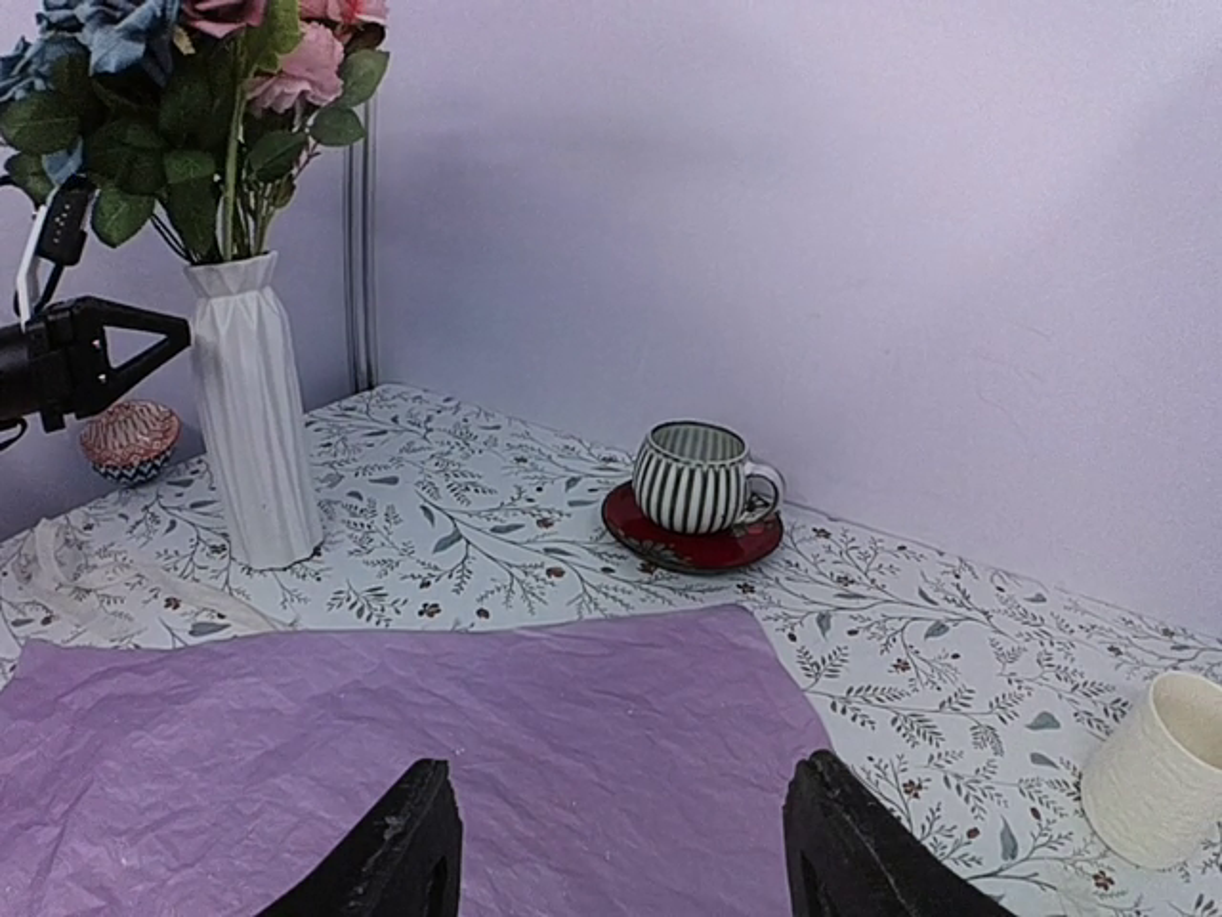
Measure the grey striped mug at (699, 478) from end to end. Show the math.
Physical span ≈ 12.1 cm
Opposite edges: (634, 478), (781, 478)
Span in pixels = 781 − 634 = 147 px
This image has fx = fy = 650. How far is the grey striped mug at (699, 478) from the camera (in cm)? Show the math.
Depth = focal length × physical span / span in pixels = 650 × 12.1 / 147 = 53.5 cm
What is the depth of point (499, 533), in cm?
54.9
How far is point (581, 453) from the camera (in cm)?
70.2
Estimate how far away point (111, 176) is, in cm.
25.4
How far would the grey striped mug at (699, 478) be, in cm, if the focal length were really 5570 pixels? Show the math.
Depth = focal length × physical span / span in pixels = 5570 × 12.1 / 147 = 458.5 cm
